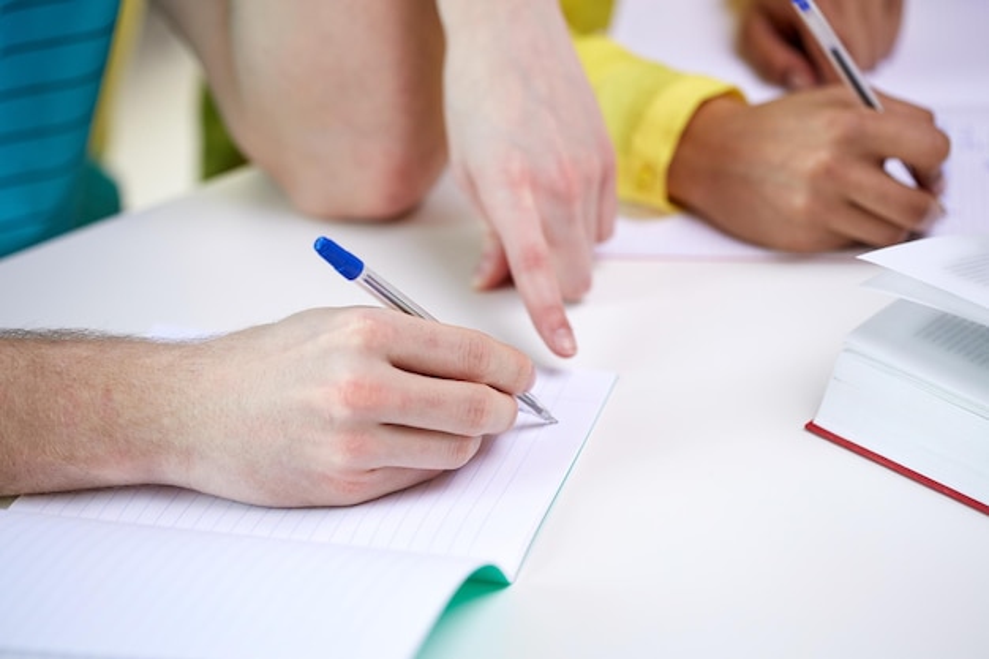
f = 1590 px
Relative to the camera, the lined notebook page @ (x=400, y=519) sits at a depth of 0.583 meters.
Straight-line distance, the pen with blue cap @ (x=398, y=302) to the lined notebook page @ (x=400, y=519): 0.086 meters.
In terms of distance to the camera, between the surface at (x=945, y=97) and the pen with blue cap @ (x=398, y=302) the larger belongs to the surface at (x=945, y=97).
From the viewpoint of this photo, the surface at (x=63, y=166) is 0.882 meters away.
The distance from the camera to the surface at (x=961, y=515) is 0.576 meters.
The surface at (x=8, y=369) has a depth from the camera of 0.618 meters.
